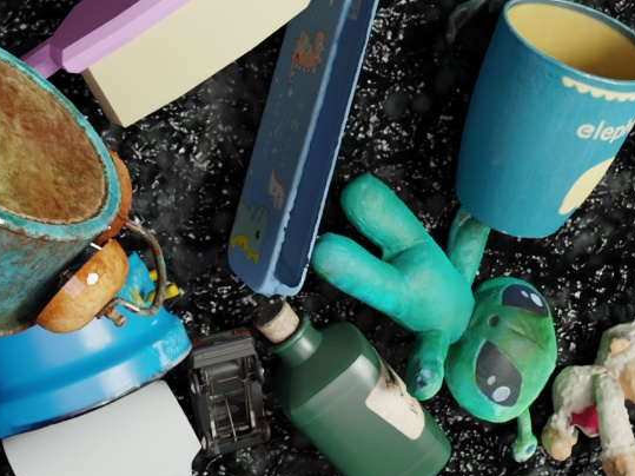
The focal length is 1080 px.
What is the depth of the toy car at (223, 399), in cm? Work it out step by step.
Endpoints: (213, 334), (239, 450)
Real span ~ 6.7 cm
Span in pixels = sqrt((239 - 213)**2 + (450 - 334)**2) = 119 px
Depth = focal length * real span / span in pixels = 1080 * 6.7 / 119 = 60.8 cm
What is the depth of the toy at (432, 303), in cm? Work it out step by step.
Endpoints: (342, 190), (537, 440)
Real span ~ 17.9 cm
Span in pixels = sqrt((537 - 342)**2 + (440 - 190)**2) = 317 px
Depth = focal length * real span / span in pixels = 1080 * 17.9 / 317 = 61.0 cm
